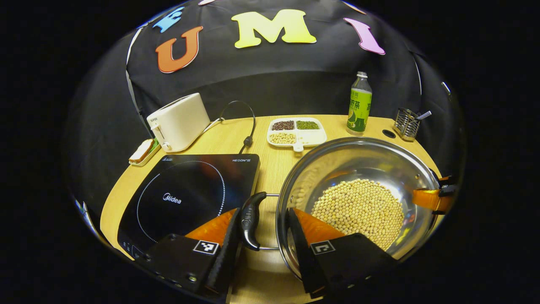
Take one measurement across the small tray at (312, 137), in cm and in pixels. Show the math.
Physical size ≈ 14.9 cm
Edge pixels: (267, 134), (326, 134)
Size in pixels = 326 - 267 = 59 px
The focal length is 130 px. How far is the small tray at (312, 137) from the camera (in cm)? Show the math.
Depth = focal length * physical size / size in pixels = 130 * 14.9 / 59 = 32.8 cm
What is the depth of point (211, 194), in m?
0.17
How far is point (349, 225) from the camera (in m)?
0.13
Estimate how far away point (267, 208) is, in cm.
18.8
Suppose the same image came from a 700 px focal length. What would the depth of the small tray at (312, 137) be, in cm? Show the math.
Depth = focal length * physical size / size in pixels = 700 * 14.9 / 59 = 176.8 cm
